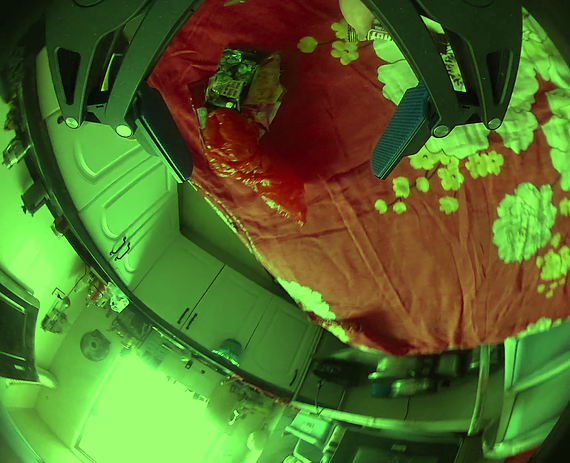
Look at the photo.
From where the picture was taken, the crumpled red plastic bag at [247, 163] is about 18.5 cm away.
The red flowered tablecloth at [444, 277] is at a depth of 24.2 cm.
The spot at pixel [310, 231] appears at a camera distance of 29.5 cm.
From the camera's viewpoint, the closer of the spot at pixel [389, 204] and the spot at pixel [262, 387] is the spot at pixel [389, 204].
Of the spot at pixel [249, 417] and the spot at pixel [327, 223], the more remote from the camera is the spot at pixel [249, 417].
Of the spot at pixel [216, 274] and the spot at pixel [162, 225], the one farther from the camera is the spot at pixel [216, 274].
